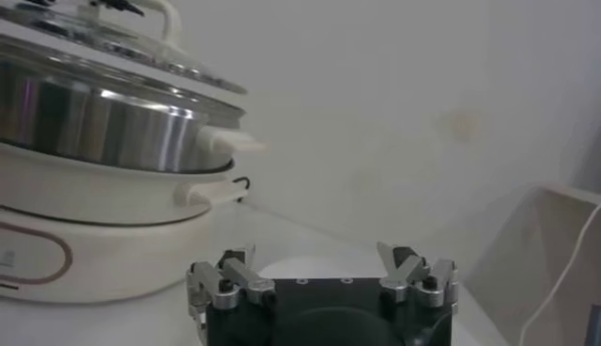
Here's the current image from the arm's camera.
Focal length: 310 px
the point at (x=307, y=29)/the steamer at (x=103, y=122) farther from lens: The point at (x=307, y=29)
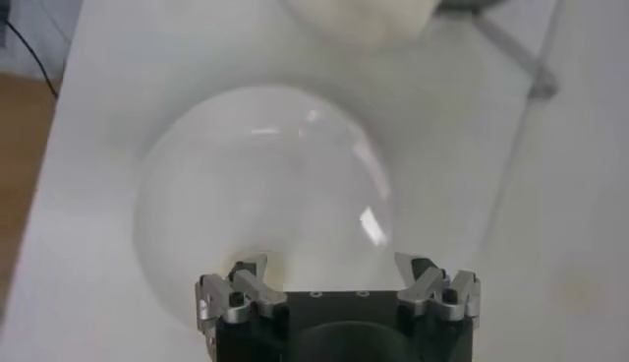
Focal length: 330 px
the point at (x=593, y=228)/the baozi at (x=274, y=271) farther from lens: The point at (x=593, y=228)
